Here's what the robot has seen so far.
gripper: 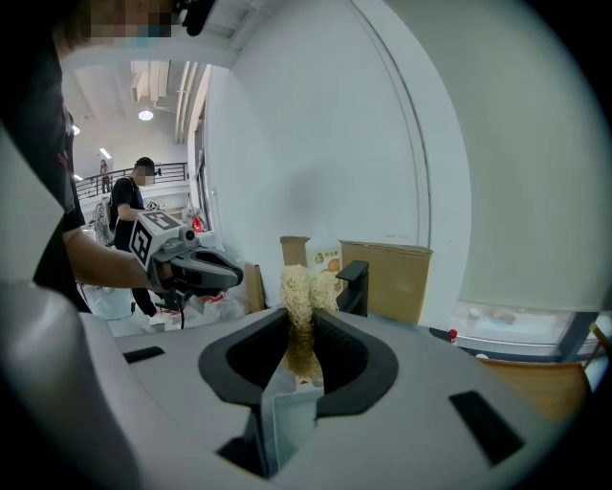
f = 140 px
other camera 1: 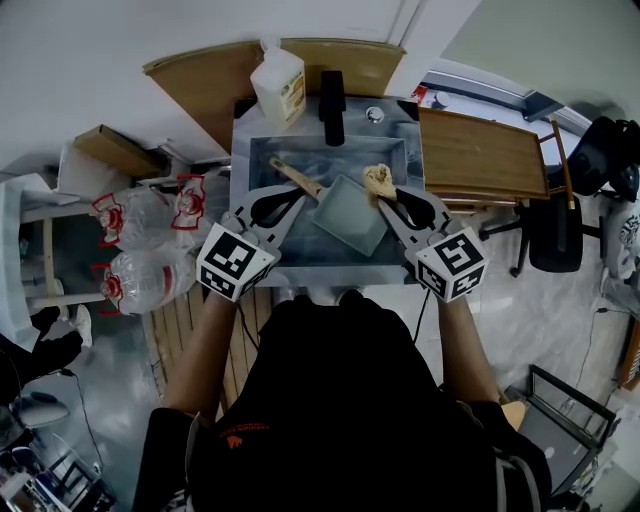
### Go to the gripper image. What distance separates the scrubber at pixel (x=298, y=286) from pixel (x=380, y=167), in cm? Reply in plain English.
Estimated: 40.6 cm.

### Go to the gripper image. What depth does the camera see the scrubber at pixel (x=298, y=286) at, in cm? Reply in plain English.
That's 11.0 cm.

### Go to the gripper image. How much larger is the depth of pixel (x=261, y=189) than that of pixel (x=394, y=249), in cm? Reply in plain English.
Something like 45.6 cm.

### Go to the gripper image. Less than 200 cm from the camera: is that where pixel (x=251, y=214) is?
Yes

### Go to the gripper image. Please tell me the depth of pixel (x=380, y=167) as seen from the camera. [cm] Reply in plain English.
The depth is 35.2 cm.

